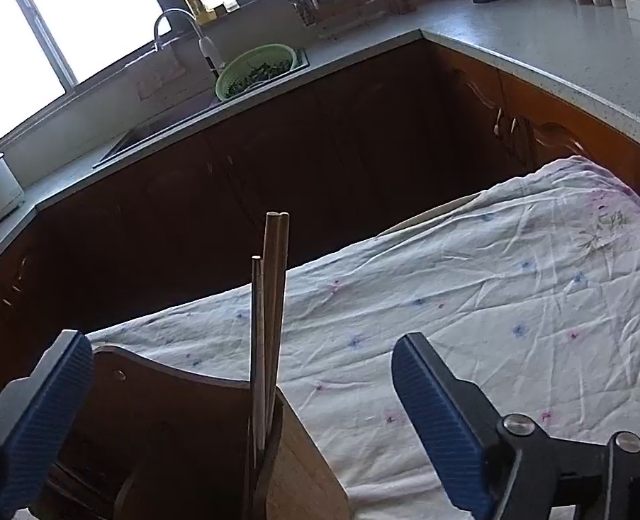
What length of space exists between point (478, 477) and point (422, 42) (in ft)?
4.15

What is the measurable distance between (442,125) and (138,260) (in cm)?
113.1

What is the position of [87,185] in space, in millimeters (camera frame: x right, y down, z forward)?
(-773, -241, 1300)

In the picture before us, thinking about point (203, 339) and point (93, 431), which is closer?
point (93, 431)

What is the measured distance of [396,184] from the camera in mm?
1370

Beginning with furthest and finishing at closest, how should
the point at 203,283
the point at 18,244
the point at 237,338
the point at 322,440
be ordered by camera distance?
the point at 203,283, the point at 18,244, the point at 237,338, the point at 322,440

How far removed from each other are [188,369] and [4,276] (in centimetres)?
108.4

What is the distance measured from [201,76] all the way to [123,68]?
1.218 feet

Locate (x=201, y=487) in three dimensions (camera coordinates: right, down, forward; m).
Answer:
(-0.055, 0.118, 0.197)

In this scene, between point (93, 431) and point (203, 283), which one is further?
point (203, 283)

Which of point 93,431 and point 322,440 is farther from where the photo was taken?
point 322,440

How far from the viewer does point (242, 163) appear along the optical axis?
4.272ft

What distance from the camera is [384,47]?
1132 mm

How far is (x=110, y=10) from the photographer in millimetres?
1616

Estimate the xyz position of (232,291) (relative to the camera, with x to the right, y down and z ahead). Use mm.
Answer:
(-106, 39, 522)

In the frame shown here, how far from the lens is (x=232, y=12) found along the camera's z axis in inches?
59.38

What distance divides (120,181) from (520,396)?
1339 mm

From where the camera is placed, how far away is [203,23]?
1511 millimetres

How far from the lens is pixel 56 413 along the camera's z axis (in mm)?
83

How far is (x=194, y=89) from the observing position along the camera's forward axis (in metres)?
1.66

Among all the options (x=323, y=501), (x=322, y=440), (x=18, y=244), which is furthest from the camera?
(x=18, y=244)

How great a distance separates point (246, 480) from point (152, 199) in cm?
131.4

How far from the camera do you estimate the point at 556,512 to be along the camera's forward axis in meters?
0.21
